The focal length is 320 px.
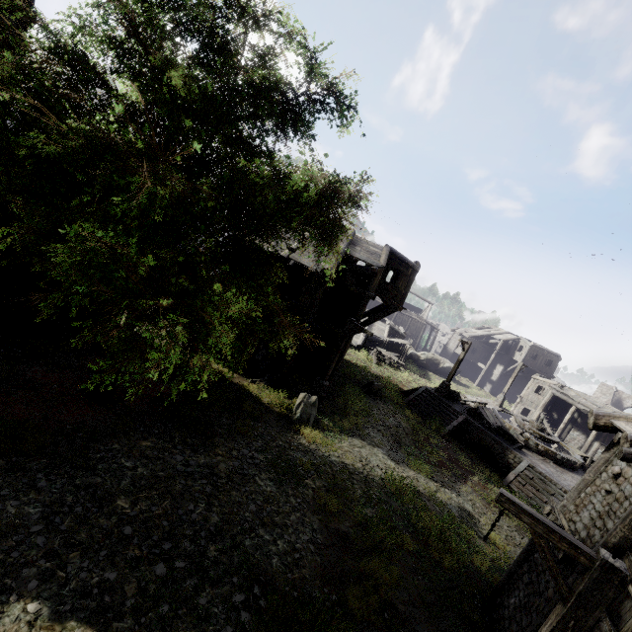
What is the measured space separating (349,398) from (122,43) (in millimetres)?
17460

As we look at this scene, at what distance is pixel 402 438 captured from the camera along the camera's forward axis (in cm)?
1809

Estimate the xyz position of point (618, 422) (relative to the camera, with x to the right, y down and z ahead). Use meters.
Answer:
(7.29, 2.56, 7.61)

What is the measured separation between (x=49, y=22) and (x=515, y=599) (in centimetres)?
1745

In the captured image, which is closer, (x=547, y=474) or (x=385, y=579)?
(x=385, y=579)

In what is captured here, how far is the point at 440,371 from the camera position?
41.1 metres

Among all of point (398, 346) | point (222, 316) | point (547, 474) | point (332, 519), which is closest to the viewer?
point (222, 316)

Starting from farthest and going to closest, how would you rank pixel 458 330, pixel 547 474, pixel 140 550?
1. pixel 458 330
2. pixel 547 474
3. pixel 140 550

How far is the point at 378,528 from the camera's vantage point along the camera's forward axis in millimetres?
9070

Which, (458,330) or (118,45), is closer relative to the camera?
(118,45)

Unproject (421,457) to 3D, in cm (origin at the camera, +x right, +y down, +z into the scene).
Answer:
(569, 767, 1711)

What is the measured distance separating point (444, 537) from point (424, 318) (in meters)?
41.9

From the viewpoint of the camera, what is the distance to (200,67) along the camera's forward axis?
6.55m

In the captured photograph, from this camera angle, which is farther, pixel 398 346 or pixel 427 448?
pixel 398 346

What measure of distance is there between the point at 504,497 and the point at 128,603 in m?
6.25

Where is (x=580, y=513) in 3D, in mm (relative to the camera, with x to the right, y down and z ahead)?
(6501, 4849, 7777)

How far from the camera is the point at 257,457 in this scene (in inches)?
412

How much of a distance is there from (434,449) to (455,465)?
1.29 metres

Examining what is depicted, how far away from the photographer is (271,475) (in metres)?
9.94

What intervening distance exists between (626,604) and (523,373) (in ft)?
147

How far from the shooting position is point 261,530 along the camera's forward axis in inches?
306

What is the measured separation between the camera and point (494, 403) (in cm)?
3066

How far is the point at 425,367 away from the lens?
41188 mm
